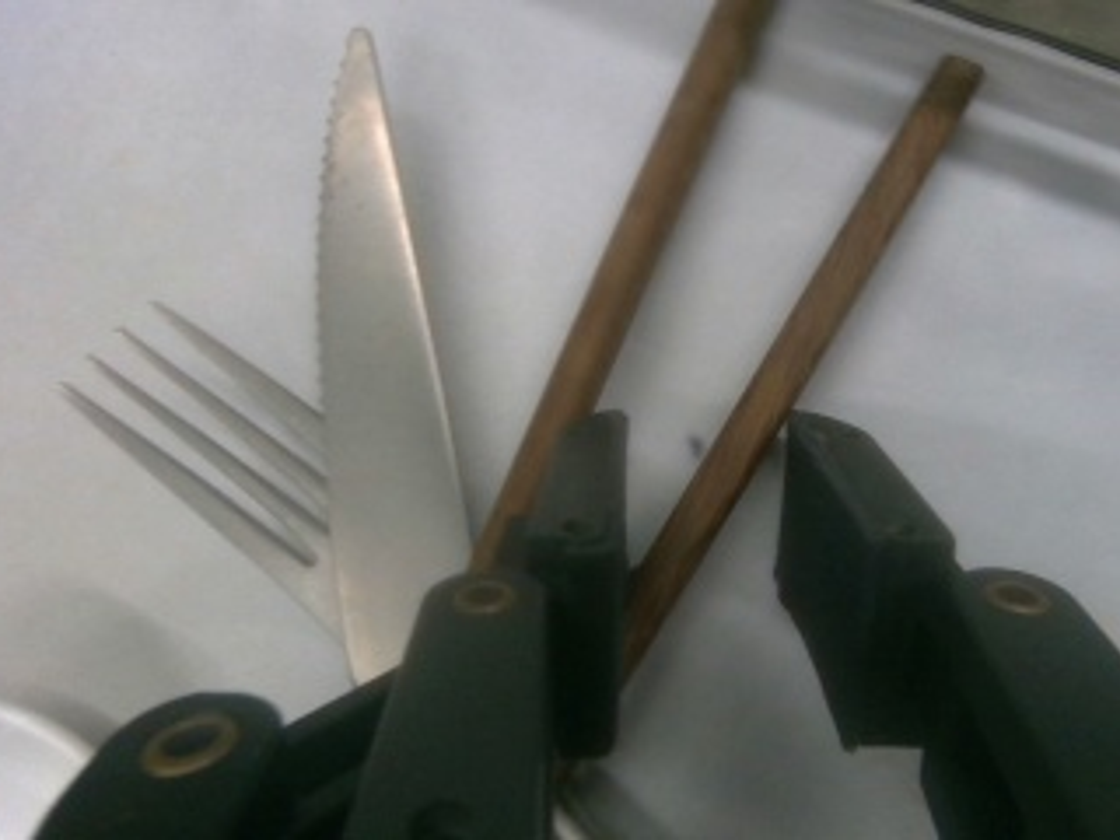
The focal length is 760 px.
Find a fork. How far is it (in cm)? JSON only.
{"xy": [278, 533], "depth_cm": 11.9}
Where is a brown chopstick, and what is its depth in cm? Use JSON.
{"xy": [677, 554], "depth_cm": 11.2}
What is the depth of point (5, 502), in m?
0.125
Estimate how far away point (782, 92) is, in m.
0.121
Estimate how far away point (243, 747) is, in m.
0.054
